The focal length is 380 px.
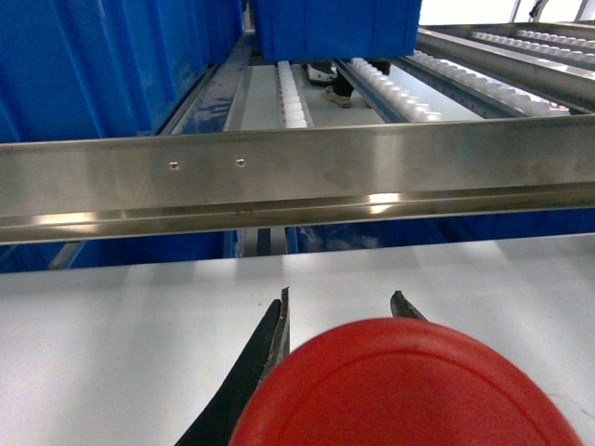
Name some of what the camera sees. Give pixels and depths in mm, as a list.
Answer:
- red button (409, 391): 76 mm

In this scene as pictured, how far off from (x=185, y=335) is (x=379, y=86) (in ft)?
1.507

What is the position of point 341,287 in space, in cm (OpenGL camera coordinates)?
(4.0, -6.1, -41.6)

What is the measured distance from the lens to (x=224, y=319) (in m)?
0.385

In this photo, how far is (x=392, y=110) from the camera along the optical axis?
1.642 ft

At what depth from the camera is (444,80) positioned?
0.654m

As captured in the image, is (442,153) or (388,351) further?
(442,153)

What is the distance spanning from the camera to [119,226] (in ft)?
1.183

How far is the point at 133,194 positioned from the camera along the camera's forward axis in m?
0.331

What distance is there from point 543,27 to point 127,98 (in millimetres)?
1325

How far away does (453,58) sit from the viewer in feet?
2.680

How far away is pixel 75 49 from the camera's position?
0.920 ft

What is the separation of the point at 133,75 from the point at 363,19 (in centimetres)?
57.3

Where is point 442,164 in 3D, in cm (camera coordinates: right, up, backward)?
(12.5, 6.2, -34.4)

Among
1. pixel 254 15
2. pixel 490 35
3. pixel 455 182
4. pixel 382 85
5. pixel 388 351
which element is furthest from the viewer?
pixel 490 35

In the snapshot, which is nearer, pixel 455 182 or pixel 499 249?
pixel 455 182

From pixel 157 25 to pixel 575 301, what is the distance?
0.518m

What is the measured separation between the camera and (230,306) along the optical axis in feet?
1.303
